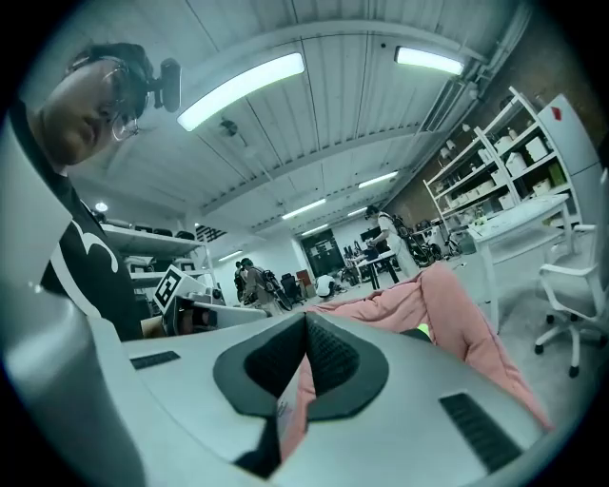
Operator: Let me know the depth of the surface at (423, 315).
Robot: 0.426m
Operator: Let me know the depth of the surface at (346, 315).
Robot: 0.556m
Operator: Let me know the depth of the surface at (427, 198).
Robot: 3.735m
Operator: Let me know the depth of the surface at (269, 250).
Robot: 4.662m
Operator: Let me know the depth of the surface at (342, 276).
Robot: 4.550m
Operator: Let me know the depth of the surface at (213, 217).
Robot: 3.088m
